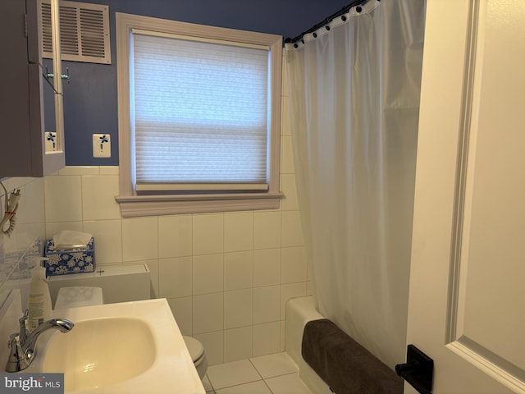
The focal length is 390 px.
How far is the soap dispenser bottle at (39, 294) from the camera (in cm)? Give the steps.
Edge pixels: (38, 256), (36, 328)
Real size ≈ 21.5 cm
Apparent size = √((38 - 36)² + (328 - 256)²) = 72 px
Depth = focal length · real size / apparent size = 390 · 21.5 / 72 = 116.5 cm
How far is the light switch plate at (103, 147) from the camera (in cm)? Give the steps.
Edge pixels: (101, 133), (101, 158)
Real size ≈ 13.4 cm
Apparent size = 158 - 133 = 25 px
Depth = focal length · real size / apparent size = 390 · 13.4 / 25 = 209.0 cm
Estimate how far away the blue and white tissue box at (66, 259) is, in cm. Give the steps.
Edge pixels: (43, 255), (95, 255)
Real size ≈ 26.5 cm
Apparent size = 95 - 43 = 52 px
Depth = focal length · real size / apparent size = 390 · 26.5 / 52 = 198.8 cm
